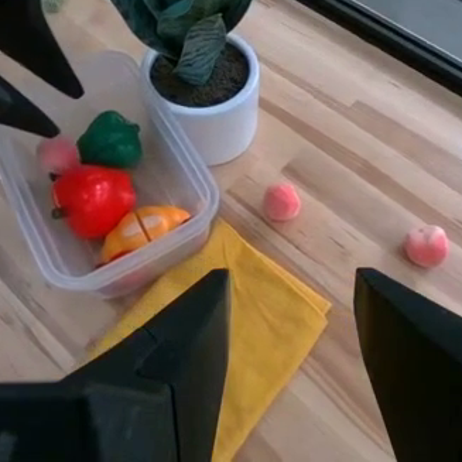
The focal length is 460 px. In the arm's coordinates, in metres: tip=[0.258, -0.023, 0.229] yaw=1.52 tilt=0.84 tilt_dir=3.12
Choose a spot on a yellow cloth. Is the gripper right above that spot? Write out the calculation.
Yellow cloth: pixel (279, 321)
Spot straight below the gripper: (281, 391)
Gap right in the picture ≈ 0.000 m
Gap up in the picture ≈ 0.048 m
Picture right, in the arm's axes = (cos(yaw), sin(yaw)) = (cos(1.52), sin(1.52)) = (0.051, 0.999)
Picture up, in the arm's axes = (-sin(yaw), cos(yaw)) = (-0.999, 0.051)
Move = gap right × picture right + gap up × picture up = 0.000 × (0.051, 0.999) + 0.048 × (-0.999, 0.051) = (-0.048, 0.002) m
Target = tip + move = (0.258, -0.023) + (-0.048, 0.002) = (0.210, -0.021) m
Length of the move = √((-0.048)² + 0.002²) = 0.048 m
Lined up (within 0.02 m)? 0.048 ≥ 0.02, so no
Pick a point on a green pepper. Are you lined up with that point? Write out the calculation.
Green pepper: pixel (109, 144)
Spot straight below the gripper: (281, 391)
Gap right in the picture ≈ -0.137 m
Gap up in the picture ≈ 0.184 m
Picture right, in the arm's axes = (cos(yaw), sin(yaw)) = (cos(1.52), sin(1.52)) = (0.051, 0.999)
Picture up, in the arm's axes = (-sin(yaw), cos(yaw)) = (-0.999, 0.051)
Move = gap right × picture right + gap up × picture up = -0.137 × (0.051, 0.999) + 0.184 × (-0.999, 0.051) = (-0.191, -0.127) m
Target = tip + move = (0.258, -0.023) + (-0.191, -0.127) = (0.067, -0.150) m
Length of the move = √((-0.191)² + (-0.127)²) = 0.229 m
Lined up (within 0.02 m)? 0.229 ≥ 0.02, so no
